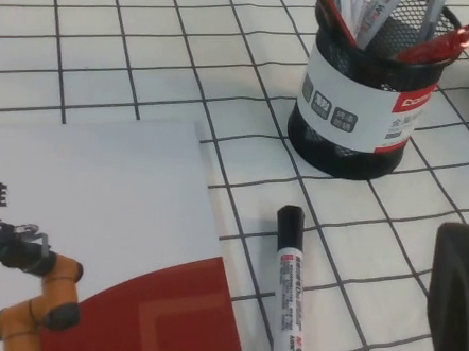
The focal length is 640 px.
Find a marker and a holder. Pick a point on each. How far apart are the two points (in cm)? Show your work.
Marker: pixel (288, 336), depth ≈ 31.5 cm
Holder: pixel (361, 101), depth ≈ 37.5 cm
Difference in the image plane ≈ 12.8 cm
Depth difference = 37.5 - 31.5 = 6.0 cm
Total distance = sqrt(difference in the image plane^2 + depth difference^2) = sqrt(12.8^2 + 6.0^2) = 14.1 cm
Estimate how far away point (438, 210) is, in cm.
41.2
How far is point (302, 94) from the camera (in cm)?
41.1
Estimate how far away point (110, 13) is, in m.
0.515
